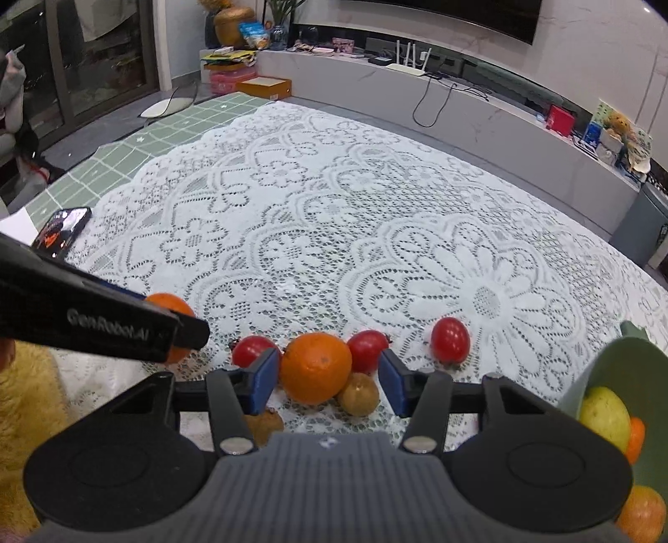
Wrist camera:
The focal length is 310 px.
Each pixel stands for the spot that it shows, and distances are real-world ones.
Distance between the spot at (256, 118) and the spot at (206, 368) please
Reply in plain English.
The actual distance between the spot at (256, 118) and the spot at (206, 368) is close to 0.447 meters.
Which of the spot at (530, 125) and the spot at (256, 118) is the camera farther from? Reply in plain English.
Checking the spot at (530, 125) against the spot at (256, 118), the farther from the camera turns out to be the spot at (530, 125).
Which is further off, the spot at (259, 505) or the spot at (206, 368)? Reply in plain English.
When the spot at (259, 505) and the spot at (206, 368) are compared by camera distance, the farther is the spot at (206, 368).
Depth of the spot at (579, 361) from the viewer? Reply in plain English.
The camera is separated from the spot at (579, 361) by 0.217 meters.
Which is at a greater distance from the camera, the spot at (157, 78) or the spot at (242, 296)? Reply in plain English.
Between the spot at (157, 78) and the spot at (242, 296), the greater distance from the camera belongs to the spot at (157, 78).
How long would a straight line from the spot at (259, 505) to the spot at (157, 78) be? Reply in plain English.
In the real scene, the spot at (259, 505) and the spot at (157, 78) are separated by 2.927 meters, point to point.
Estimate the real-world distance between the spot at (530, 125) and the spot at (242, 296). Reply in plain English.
Between the spot at (530, 125) and the spot at (242, 296), the distance is 1.559 meters.
